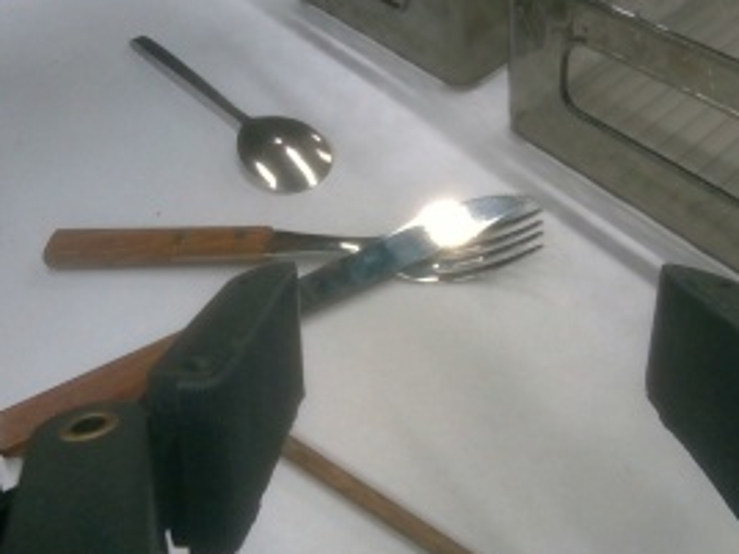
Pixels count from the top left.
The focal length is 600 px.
Question: The fork at pixel [478, 260] — depth?
Answer: 8.9 inches or so.

Question: What's farther from the viewpoint: the tabletop at pixel [15, 108] or point [464, 332]?
Answer: The tabletop at pixel [15, 108] is the more distant one.

Question: In this picture, how far from the camera is point [519, 238]?
Answer: The depth is 9.0 inches.

Question: What distance is there between the tabletop at pixel [15, 108] and the fork at pixel [478, 260]?
Answer: About 10.8 inches, straight-line.

Question: Let me know the depth of point [701, 516].
Answer: The camera is 6.3 inches from point [701, 516].

Question: What is the distance between the camera and point [197, 4]?
Answer: The camera is 15.0 inches from point [197, 4].

